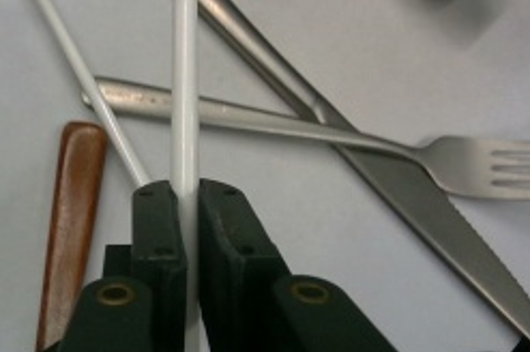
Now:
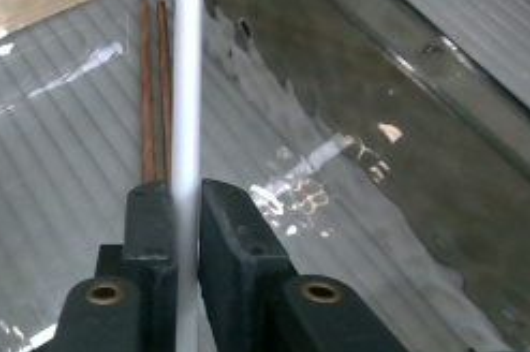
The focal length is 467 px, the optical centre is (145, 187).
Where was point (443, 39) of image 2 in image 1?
out of view
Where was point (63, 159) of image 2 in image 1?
out of view
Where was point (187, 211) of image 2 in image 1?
moved
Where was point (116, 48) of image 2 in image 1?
out of view
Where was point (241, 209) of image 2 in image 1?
on the gripper
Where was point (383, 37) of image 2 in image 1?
out of view
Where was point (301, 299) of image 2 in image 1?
on the gripper
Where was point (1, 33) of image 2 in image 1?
out of view
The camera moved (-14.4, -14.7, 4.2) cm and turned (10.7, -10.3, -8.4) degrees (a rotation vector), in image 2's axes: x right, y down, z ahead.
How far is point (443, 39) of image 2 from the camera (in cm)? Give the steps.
In image 1: out of view, so can't triangulate
Depth ≈ 13.9 cm
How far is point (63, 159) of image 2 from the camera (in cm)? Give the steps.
In image 1: out of view, so can't triangulate
Depth ≈ 20.8 cm
